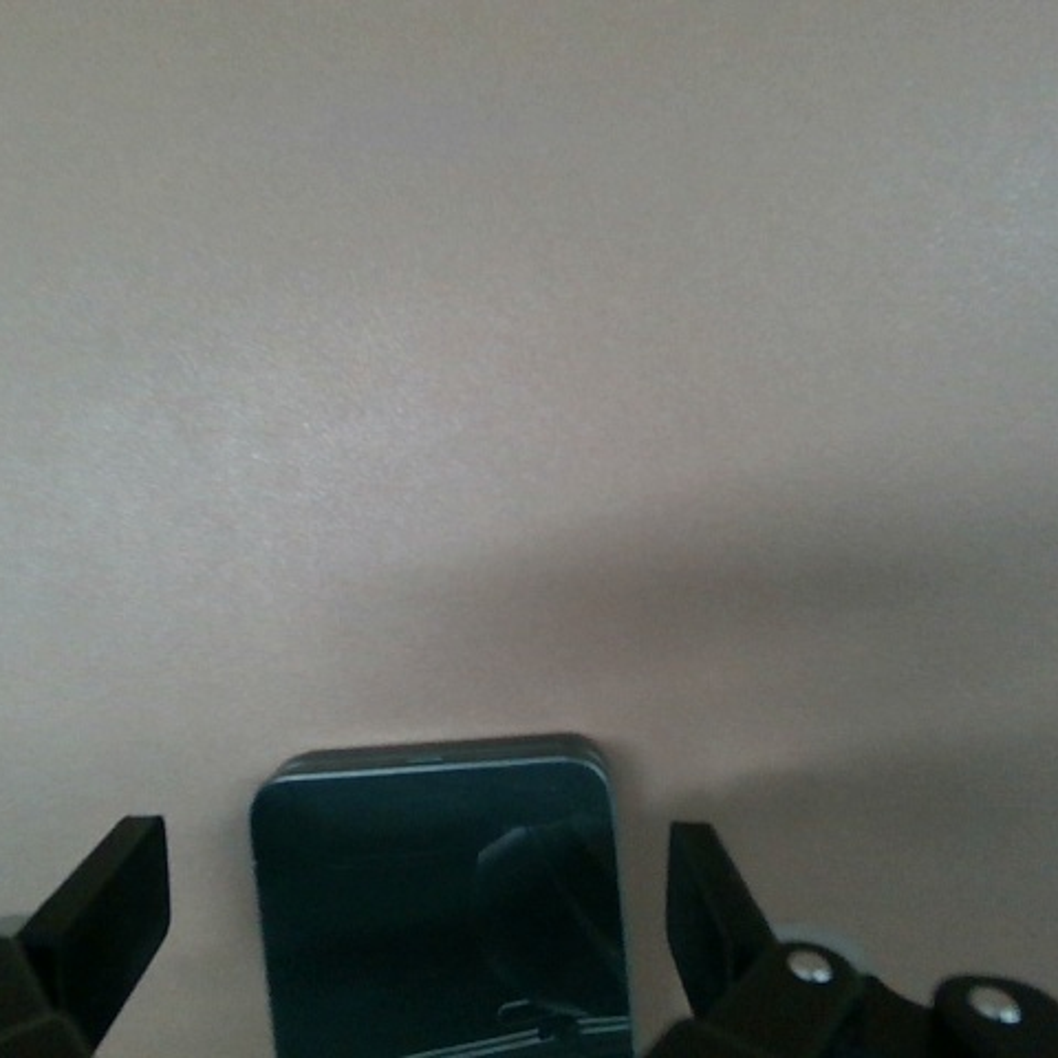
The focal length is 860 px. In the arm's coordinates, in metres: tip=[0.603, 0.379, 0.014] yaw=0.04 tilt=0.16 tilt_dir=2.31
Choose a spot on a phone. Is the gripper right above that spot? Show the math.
Phone: at (439, 904)
Where the gripper would land: (429, 833)
Offset right in the picture ≈ 0.001 m
Offset up in the picture ≈ -0.015 m
Picture right, in the arm's axes = (cos(yaw), sin(yaw)) = (cos(0.04), sin(0.04)) = (0.999, 0.040)
Picture up, in the arm's axes = (-sin(yaw), cos(yaw)) = (-0.040, 0.999)
Move = offset right × picture right + offset up × picture up = 0.001 × (0.999, 0.040) + (-0.015) × (-0.040, 0.999) = (0.002, -0.015) m
New position = tip + move = (0.603, 0.379) + (0.002, -0.015) = (0.605, 0.364) m
Distance to move = √(0.002² + (-0.015)²) = 0.015 m
Lined up (within 0.02 m)? 0.015 < 0.02, so yes
